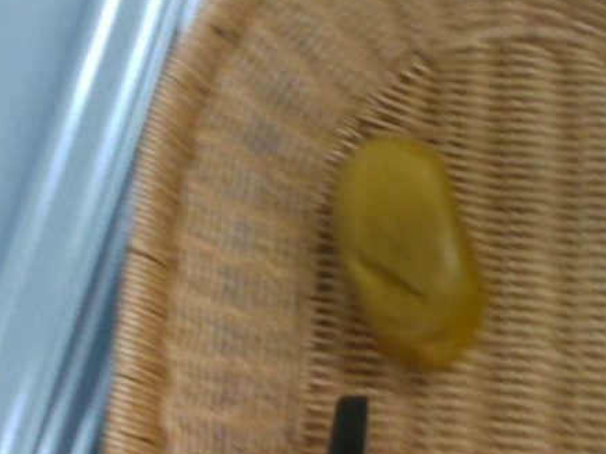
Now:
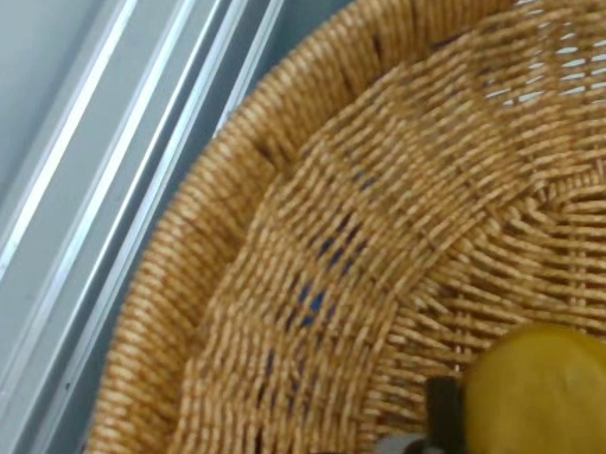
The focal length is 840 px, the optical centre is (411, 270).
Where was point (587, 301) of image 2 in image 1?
[452, 124]
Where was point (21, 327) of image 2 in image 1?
[85, 172]
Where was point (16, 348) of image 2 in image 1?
[83, 187]
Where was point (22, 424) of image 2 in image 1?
[93, 239]
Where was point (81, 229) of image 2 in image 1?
[120, 98]
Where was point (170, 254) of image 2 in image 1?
[164, 100]
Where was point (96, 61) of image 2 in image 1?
out of view
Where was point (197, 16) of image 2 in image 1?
out of view
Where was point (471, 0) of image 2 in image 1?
out of view
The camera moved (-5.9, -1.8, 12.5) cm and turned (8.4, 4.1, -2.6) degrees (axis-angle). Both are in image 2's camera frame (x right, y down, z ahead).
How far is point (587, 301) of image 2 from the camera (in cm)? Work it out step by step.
In image 1: (452, 124)
Lens distortion: small
With the camera's turn undone = (452, 124) rotated by (-8.4, -4.1, 2.6) degrees = (395, 249)
Parallax in x = 395 − 587 = -192 px
Pixels from centre = 395 − 411 = -16 px
Depth = (focal length × move right − pixels from centre × move ahead) ÷ parallax = (840 × (-5.9) − (-16) × 12.5) ÷ (-192) = (-4956 − (-200)) ÷ (-192) = -4756 ÷ (-192) = 24.8 cm
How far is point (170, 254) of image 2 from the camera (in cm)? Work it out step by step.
In image 1: (164, 100)
Lens distortion: small
With the camera's turn undone = (164, 100) rotated by (-8.4, -4.1, 2.6) degrees = (108, 211)
Parallax in x = 108 − 170 = -62 px
Pixels from centre = 108 − 411 = -303 px
Depth = (focal length × move right − pixels from centre × move ahead) ÷ parallax = (840 × (-5.9) − (-303) × 12.5) ÷ (-62) = (-4956 − (-3787.5)) ÷ (-62) = -1168.5 ÷ (-62) = 18.8 cm
